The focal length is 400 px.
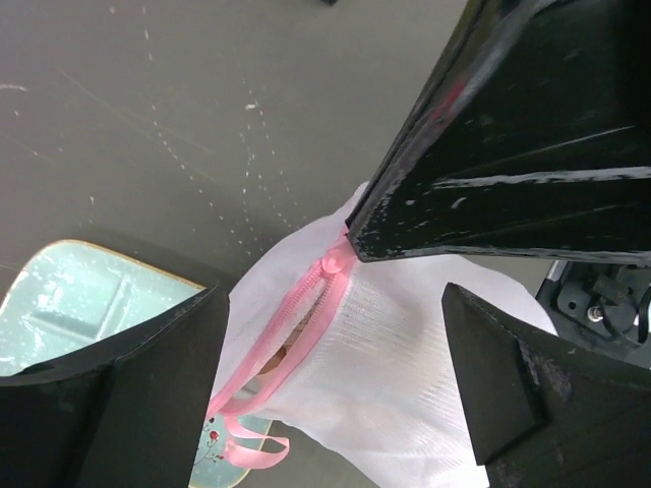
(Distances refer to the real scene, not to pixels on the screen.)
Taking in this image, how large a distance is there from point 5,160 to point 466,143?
40.1 cm

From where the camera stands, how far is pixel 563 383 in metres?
0.07

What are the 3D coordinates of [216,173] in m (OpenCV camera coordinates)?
(-0.101, -0.063, 0.351)

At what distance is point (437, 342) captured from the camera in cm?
15.4

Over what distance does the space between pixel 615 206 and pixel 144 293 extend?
31.2 cm

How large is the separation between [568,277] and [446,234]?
11.86 inches

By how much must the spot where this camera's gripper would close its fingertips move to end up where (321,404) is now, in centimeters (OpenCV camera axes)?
(-0.5, 4.9, 2.0)

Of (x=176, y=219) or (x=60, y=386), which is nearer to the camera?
(x=60, y=386)

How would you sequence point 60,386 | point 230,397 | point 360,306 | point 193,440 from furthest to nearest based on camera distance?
point 230,397 → point 360,306 → point 193,440 → point 60,386

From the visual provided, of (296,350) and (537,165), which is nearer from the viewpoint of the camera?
(537,165)

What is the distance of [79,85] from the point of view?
356 mm

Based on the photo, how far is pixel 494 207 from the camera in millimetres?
102

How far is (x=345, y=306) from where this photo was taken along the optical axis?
139 millimetres

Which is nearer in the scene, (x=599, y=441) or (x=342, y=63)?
(x=599, y=441)

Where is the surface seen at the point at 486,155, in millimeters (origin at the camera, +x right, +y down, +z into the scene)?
(37, -21, 93)

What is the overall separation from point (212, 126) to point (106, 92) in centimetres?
10.1

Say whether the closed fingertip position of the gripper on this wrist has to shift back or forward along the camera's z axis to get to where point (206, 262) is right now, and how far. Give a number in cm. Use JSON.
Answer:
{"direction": "forward", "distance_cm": 18.7}

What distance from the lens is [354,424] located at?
175 mm

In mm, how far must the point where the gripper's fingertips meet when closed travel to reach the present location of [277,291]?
25

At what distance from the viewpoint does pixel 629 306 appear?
13.65 inches

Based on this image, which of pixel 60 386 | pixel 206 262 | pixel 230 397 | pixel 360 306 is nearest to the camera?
pixel 60 386

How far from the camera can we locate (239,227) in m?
0.34

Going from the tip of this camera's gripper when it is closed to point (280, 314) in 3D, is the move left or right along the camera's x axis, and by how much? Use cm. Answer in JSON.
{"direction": "left", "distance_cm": 1.9}

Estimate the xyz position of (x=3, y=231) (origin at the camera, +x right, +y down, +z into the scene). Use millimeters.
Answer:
(-273, -11, 328)

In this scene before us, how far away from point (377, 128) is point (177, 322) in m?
0.31

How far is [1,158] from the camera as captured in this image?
1.111ft

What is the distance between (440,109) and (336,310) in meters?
0.08
